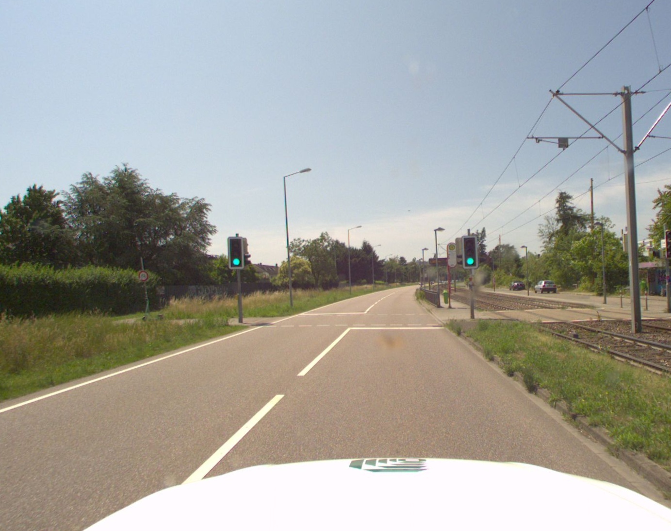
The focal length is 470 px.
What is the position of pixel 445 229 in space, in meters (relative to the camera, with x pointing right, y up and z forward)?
(6.44, 2.07, 26.74)

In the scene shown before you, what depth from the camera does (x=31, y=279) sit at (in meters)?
27.7

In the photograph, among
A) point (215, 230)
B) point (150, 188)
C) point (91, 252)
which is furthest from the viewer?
point (215, 230)

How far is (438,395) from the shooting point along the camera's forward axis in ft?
20.3

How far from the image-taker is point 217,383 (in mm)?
7634

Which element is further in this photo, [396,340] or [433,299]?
[433,299]

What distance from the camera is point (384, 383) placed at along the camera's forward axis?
717cm

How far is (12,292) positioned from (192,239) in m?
15.1

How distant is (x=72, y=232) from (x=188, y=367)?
36.4 metres

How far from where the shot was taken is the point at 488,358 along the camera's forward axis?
8.95 m

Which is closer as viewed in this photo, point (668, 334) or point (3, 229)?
point (668, 334)

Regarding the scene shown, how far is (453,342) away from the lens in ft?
38.4

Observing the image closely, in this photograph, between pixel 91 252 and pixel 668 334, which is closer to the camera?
pixel 668 334

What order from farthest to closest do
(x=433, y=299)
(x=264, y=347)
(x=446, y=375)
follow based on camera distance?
(x=433, y=299) → (x=264, y=347) → (x=446, y=375)

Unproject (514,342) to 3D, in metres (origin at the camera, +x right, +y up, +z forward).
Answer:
(3.78, -1.60, 9.48)

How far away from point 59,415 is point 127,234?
36064 millimetres

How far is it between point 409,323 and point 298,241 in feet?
205

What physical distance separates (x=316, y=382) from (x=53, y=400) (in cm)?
371

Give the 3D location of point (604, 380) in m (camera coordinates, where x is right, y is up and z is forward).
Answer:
(3.27, -1.37, 5.36)

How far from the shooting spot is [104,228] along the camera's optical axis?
3947 cm

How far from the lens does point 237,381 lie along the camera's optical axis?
772 centimetres

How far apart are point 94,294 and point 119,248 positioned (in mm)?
8889

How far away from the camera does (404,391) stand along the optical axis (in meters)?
6.56
